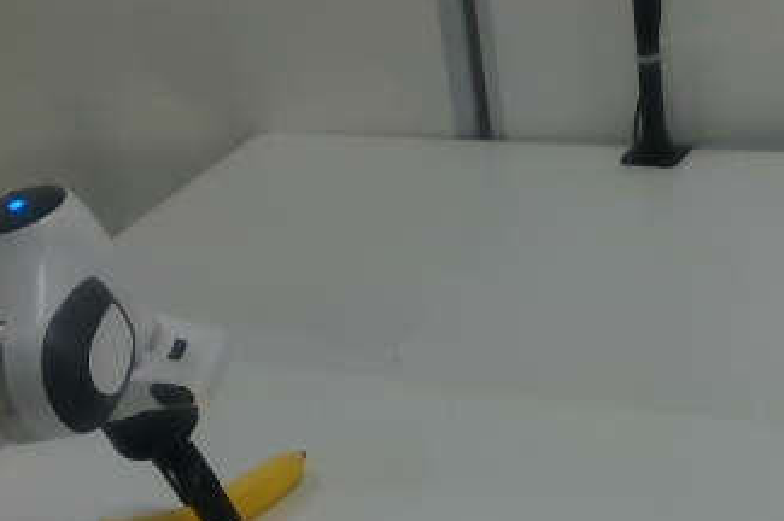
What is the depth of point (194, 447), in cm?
119.5
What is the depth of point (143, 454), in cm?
115.7
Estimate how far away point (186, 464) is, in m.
1.170
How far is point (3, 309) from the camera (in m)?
0.985
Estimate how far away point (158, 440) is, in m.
1.150
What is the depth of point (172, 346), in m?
1.105
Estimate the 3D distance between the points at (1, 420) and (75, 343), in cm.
7.4
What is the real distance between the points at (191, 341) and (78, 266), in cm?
11.7
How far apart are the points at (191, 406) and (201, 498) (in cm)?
7.4
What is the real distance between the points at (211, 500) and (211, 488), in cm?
1.1
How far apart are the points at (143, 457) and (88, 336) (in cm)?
19.0
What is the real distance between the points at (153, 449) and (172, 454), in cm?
1.7
